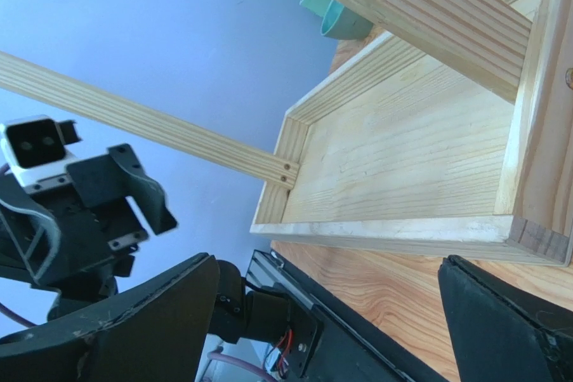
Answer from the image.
- how far forward must the claw go to be level with the wooden base tray at (443, 168)
Measure in cm.
- 18.2cm.
- which way to nudge the arm for the wooden base tray at (443, 168), left or right
- Right.
